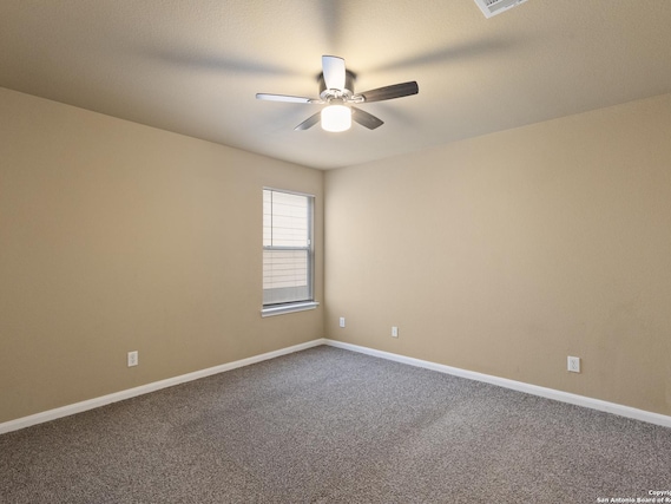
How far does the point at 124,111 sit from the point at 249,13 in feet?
5.64

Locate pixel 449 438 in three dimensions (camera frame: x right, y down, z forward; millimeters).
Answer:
(774, 1268, 2430)

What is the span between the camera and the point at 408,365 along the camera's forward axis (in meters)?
4.02

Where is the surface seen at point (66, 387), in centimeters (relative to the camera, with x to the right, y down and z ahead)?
(-211, 106, 267)

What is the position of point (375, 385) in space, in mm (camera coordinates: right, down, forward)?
(379, 1276, 3389)

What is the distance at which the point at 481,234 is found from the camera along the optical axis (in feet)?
11.7

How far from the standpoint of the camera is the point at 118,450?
219cm

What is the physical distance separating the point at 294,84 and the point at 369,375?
2799mm

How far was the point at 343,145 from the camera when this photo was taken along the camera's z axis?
3765mm

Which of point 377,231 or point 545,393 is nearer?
point 545,393

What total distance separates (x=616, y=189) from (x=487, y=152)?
1.08 m

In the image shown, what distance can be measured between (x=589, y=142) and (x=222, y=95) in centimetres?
295

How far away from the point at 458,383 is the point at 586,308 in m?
1.29

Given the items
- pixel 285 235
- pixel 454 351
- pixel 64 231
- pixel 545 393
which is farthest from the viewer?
pixel 285 235

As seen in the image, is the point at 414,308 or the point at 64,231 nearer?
the point at 64,231

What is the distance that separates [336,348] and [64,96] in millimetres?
3822

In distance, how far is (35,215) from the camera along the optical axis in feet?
8.32

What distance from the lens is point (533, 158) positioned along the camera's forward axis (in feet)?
10.7

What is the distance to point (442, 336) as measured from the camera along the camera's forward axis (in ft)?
12.5

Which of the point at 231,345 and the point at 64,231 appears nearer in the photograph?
the point at 64,231

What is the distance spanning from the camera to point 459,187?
371 cm

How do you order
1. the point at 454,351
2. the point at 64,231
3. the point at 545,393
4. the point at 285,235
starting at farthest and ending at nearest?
the point at 285,235 → the point at 454,351 → the point at 545,393 → the point at 64,231

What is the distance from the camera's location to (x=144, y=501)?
5.73 ft
